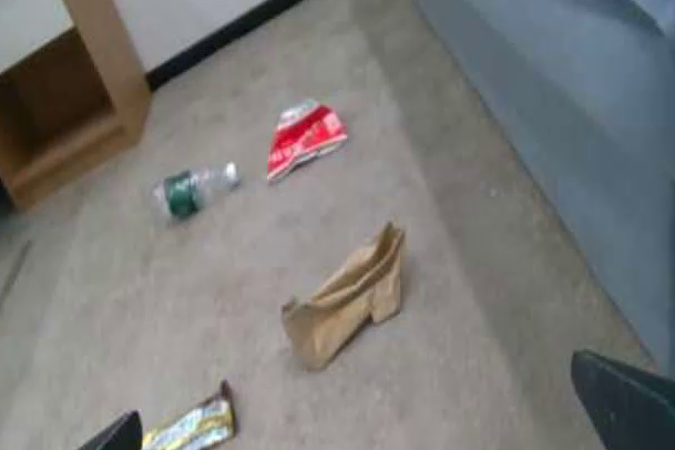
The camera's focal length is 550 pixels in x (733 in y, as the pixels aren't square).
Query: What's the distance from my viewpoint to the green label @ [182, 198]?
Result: 108 cm.
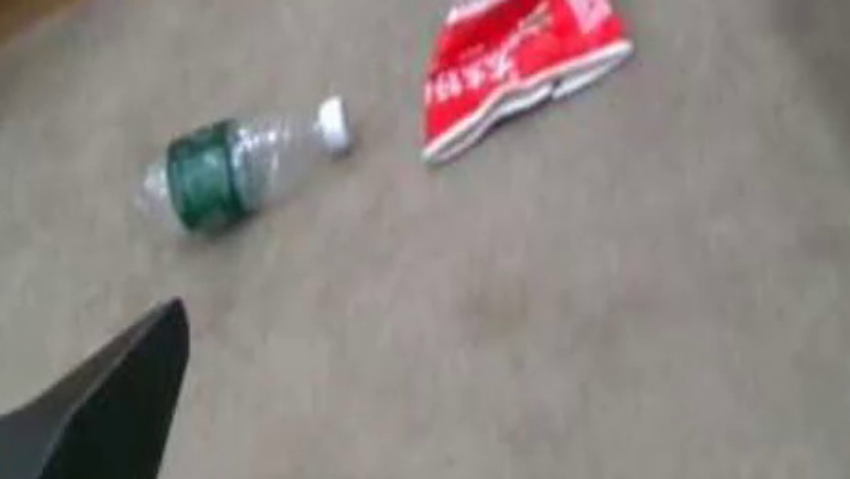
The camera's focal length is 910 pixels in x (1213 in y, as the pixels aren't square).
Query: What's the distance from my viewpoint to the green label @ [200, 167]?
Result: 71 cm.
